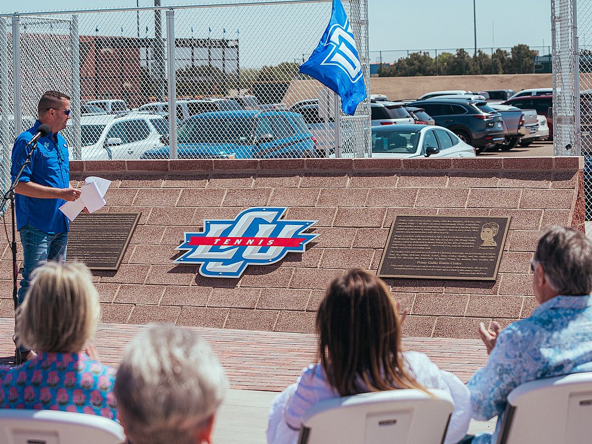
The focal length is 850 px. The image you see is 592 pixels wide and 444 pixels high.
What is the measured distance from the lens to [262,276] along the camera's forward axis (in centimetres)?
780

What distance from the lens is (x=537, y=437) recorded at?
3.09 metres

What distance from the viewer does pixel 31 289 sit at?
3.01 metres

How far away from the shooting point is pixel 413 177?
26.9ft

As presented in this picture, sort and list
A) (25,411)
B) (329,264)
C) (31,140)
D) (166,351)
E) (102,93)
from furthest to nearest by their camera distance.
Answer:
(102,93) > (329,264) > (31,140) > (25,411) > (166,351)

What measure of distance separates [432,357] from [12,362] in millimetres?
3192

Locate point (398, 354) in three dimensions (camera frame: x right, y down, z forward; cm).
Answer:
(36, 47, 301)

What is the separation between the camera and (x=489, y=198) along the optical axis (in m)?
7.78

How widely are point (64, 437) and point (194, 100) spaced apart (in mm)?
8529

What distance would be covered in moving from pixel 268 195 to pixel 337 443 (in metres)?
5.79

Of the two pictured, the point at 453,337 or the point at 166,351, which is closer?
the point at 166,351

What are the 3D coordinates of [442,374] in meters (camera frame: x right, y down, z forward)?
(0.56, 0.58, 3.27)

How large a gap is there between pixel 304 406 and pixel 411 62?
53640mm

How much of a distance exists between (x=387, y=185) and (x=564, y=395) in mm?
5342

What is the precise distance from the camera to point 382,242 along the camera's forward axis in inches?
305

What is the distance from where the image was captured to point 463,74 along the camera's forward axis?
5567 cm

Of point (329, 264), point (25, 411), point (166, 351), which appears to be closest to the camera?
point (166, 351)

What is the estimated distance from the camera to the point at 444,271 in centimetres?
727

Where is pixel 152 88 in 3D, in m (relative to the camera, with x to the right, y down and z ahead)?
(-1.86, -1.73, 11.04)

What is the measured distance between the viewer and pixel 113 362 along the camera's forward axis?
6390mm

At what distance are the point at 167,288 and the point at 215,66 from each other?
141 inches

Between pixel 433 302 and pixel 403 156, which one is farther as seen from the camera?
pixel 403 156

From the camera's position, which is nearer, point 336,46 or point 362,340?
point 362,340
